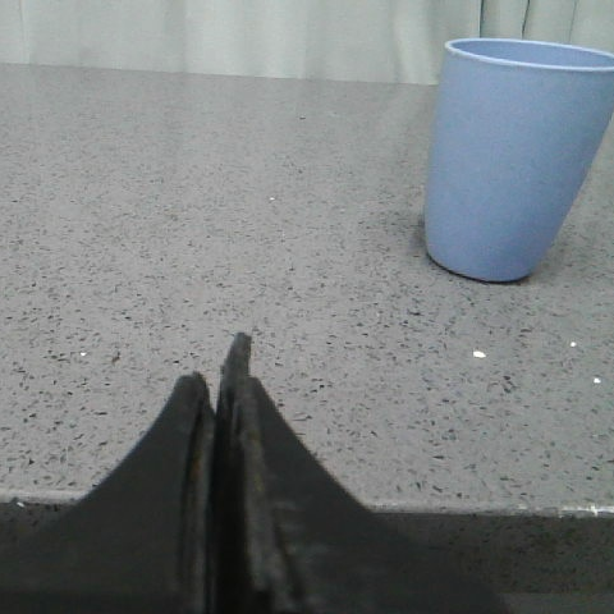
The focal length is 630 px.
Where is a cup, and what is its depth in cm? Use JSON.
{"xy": [523, 111], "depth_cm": 26.3}
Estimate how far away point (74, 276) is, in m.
0.300
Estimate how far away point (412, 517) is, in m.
0.187
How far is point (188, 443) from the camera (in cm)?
8.7
